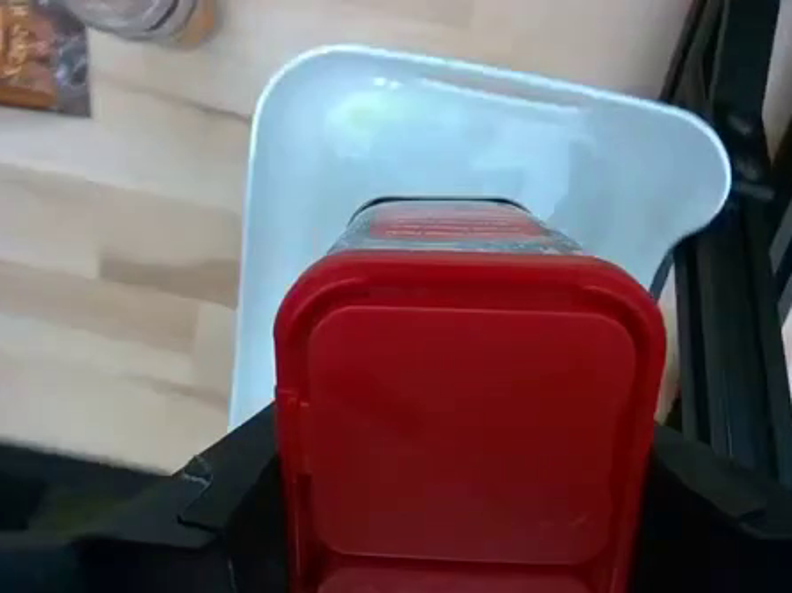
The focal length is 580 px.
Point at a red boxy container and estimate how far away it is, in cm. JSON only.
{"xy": [471, 354], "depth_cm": 6.8}
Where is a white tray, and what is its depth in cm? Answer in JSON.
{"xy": [588, 176], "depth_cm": 18.7}
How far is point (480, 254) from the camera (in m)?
0.07
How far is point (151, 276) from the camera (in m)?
0.27
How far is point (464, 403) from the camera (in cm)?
7.0
